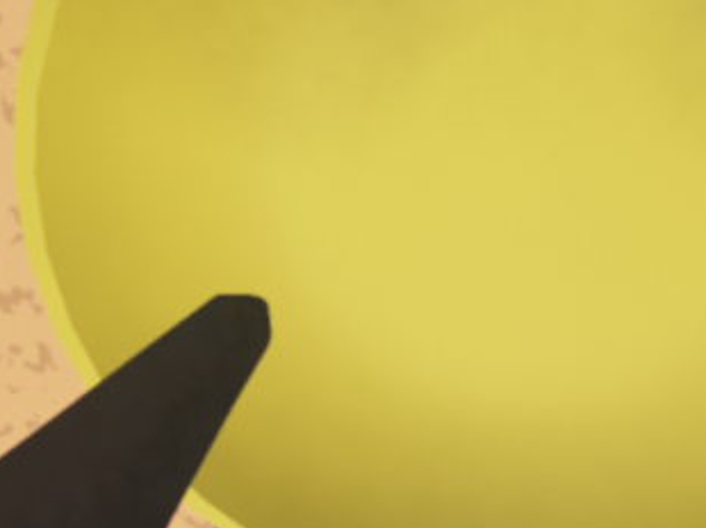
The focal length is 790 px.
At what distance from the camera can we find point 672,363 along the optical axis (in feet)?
0.44

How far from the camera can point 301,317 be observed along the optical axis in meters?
0.14

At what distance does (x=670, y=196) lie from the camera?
0.399 feet

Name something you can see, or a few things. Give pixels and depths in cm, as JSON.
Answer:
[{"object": "bowl", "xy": [543, 126], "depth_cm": 12.1}]

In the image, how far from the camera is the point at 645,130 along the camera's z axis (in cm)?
11.8

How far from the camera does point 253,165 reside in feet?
0.44

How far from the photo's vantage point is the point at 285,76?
12.6 cm

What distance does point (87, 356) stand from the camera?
5.17 inches
